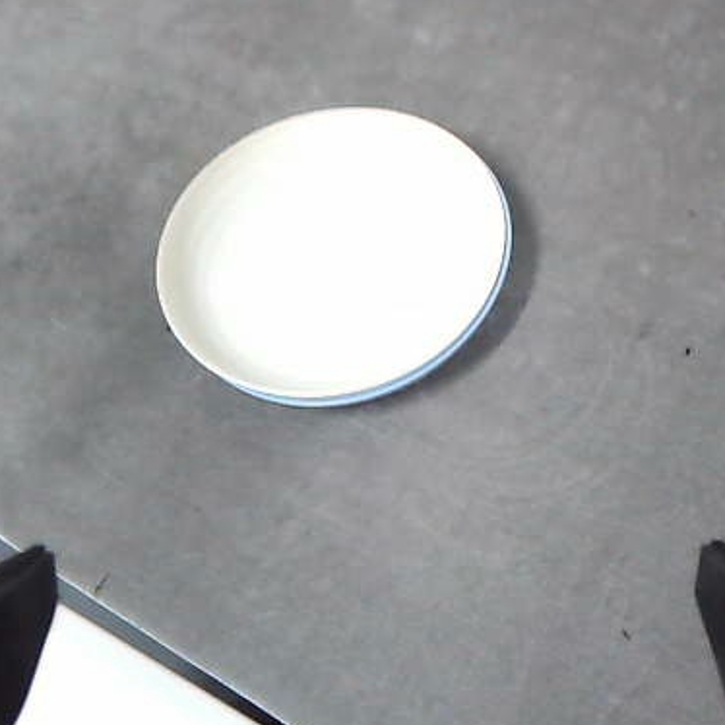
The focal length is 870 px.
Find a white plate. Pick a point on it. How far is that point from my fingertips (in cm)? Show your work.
Where the fingertips would meet: at (383, 571), depth ~ 12.3 cm
White plate: at (330, 254), depth ~ 52.1 cm
Ahead = object depth - fingertip depth = 52.1 - 12.3 = 39.8 cm
Right of the fingertips ~ -2.8 cm
Down from the fingertips ~ -9.4 cm
Distance = sqrt(ahead**2 + right**2 + down**2) = sqrt(39.8**2 + (-2.8)**2 + (-9.4)**2) = 41.0 cm
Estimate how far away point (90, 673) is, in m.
0.441
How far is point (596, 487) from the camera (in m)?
0.427
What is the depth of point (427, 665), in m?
0.406
